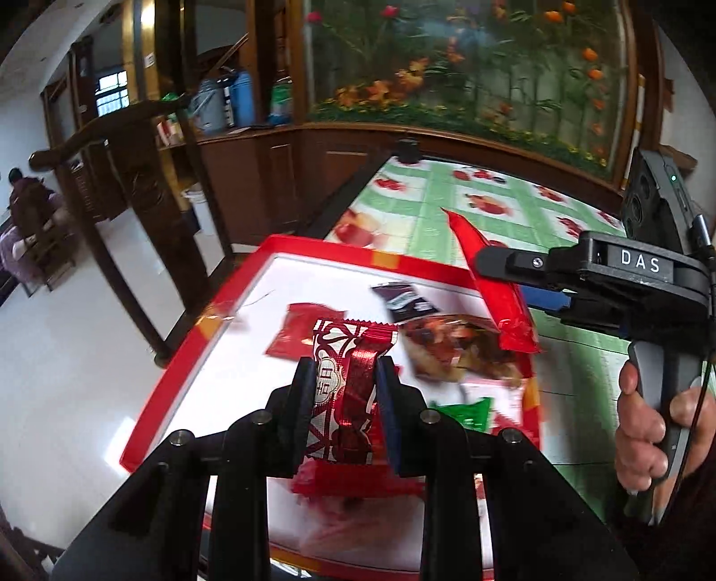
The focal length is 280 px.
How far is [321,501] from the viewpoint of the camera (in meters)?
0.123

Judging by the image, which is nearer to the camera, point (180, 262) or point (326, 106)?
point (180, 262)

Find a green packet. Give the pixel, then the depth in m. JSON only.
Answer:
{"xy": [466, 411], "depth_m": 0.143}

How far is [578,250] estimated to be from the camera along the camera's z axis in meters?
0.091

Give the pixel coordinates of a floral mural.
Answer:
[470, 67]

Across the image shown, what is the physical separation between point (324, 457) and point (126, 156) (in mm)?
602

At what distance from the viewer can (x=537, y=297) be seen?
155 mm

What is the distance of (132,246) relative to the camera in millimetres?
1894

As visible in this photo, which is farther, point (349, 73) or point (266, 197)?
point (266, 197)

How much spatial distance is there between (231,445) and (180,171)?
2.058 meters

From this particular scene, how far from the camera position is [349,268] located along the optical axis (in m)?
0.283

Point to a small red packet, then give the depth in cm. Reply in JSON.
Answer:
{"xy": [296, 331], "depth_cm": 22.4}

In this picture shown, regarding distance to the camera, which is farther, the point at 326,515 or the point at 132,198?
the point at 132,198

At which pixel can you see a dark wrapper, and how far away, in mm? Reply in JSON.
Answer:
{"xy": [405, 302], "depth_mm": 248}

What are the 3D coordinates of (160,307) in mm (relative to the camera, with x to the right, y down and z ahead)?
(-1095, 82, 1377)

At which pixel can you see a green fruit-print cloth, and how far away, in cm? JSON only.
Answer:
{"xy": [430, 224], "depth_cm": 38.2}

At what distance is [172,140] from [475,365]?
1952 millimetres

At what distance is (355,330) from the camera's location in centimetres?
12.7

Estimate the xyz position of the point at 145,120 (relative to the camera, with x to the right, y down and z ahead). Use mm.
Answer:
(-414, -360, 374)

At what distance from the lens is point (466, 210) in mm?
421

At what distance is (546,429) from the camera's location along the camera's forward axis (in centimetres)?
15.7

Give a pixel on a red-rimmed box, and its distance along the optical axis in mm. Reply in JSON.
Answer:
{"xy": [188, 353], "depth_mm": 181}

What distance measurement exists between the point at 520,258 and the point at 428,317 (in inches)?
4.48
